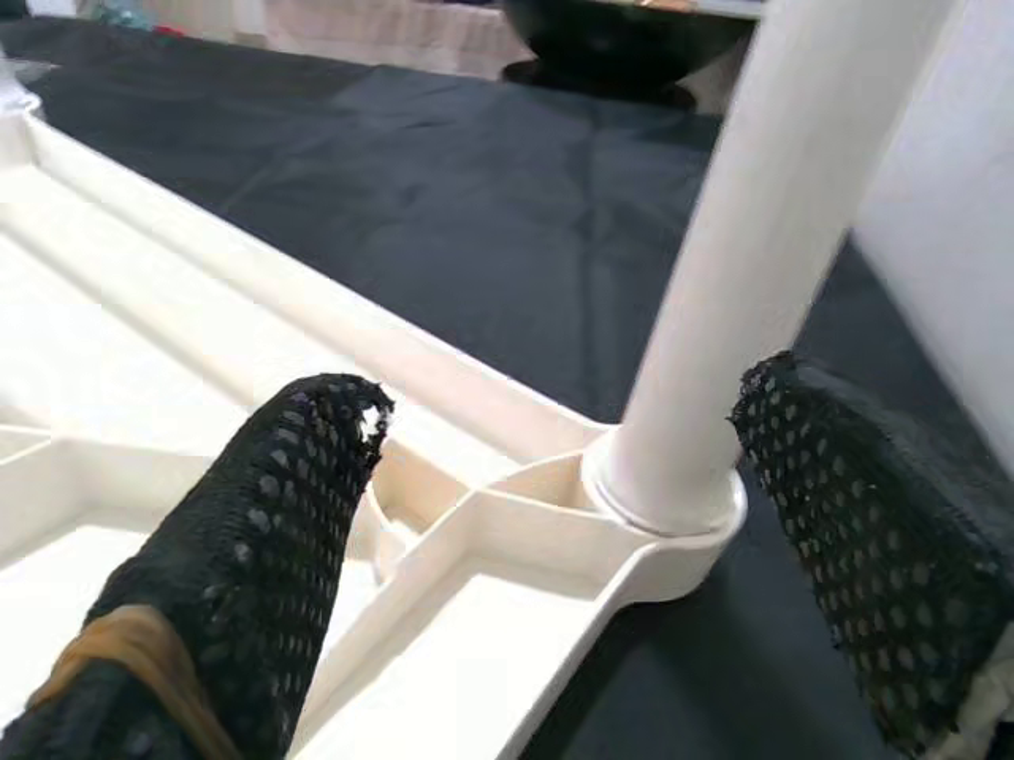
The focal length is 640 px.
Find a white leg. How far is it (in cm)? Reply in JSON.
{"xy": [835, 67], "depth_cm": 13.6}
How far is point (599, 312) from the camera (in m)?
0.355
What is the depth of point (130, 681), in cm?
5.4
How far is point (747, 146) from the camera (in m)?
0.152
